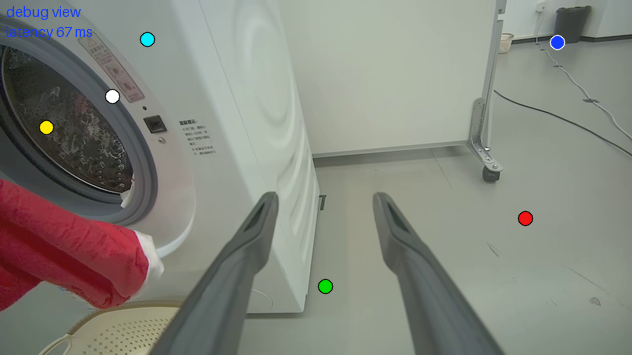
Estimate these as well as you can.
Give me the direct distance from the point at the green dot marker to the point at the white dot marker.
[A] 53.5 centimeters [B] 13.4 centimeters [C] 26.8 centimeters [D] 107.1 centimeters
A
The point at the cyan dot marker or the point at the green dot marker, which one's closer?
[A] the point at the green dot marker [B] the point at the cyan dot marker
B
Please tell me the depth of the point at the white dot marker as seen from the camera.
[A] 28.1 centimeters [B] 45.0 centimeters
A
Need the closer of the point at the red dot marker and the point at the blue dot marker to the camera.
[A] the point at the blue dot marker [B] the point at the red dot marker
B
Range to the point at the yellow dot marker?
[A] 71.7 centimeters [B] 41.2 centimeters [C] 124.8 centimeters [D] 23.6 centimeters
B
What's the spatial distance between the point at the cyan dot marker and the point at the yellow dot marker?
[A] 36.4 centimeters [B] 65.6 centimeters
A
